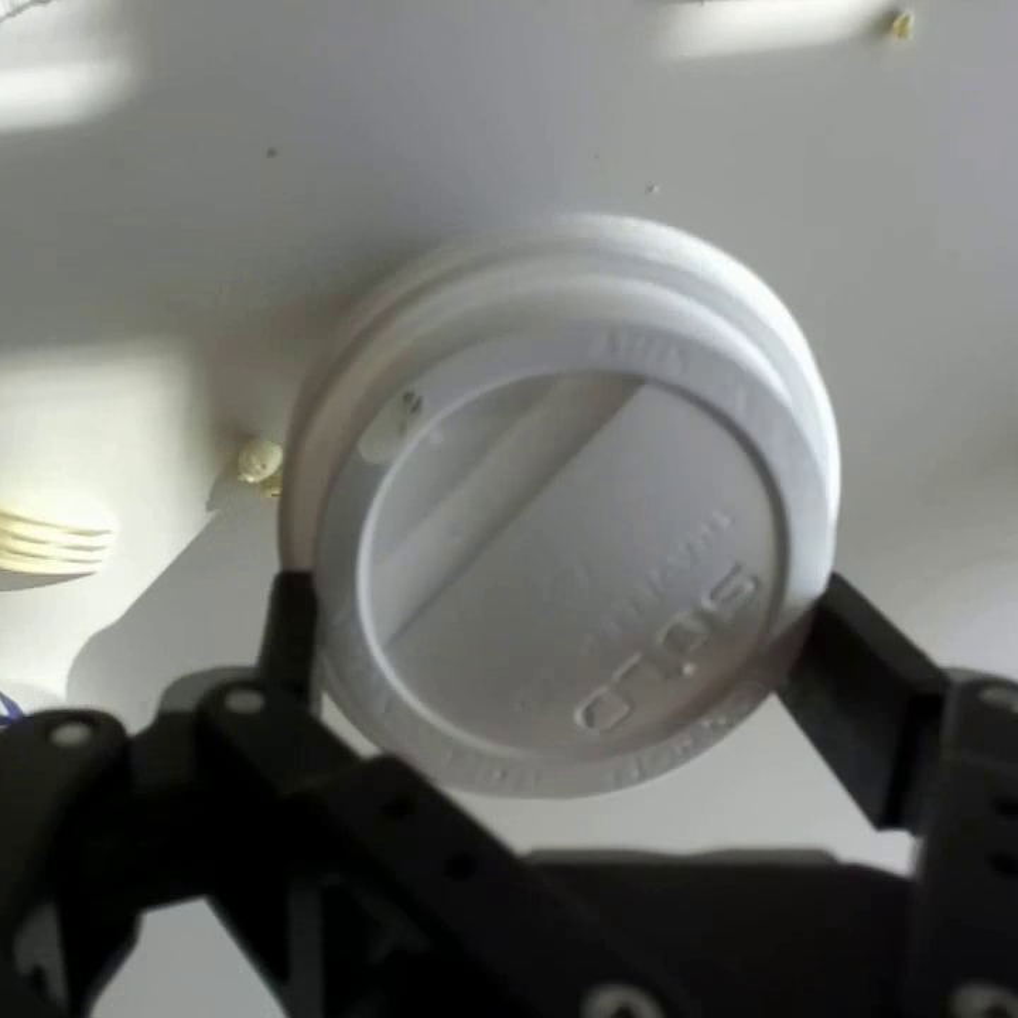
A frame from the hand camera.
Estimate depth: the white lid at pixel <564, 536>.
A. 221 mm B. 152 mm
B. 152 mm

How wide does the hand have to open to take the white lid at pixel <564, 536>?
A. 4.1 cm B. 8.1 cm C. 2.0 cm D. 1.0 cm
B. 8.1 cm

